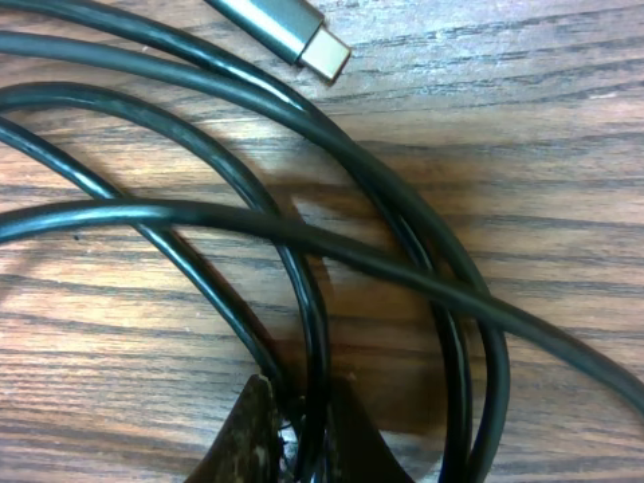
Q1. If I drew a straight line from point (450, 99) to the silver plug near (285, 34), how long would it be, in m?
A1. 0.034 m

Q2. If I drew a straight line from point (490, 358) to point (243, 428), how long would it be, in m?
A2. 0.051 m

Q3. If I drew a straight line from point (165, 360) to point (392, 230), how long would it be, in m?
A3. 0.061 m

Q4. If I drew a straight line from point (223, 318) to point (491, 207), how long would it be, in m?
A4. 0.062 m

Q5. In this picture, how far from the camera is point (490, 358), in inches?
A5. 3.5 in

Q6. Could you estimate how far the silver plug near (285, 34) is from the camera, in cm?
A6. 8.3 cm

